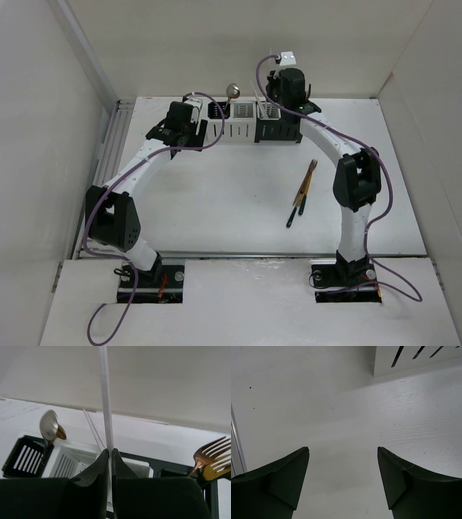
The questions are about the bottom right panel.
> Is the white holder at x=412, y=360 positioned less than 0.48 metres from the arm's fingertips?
yes
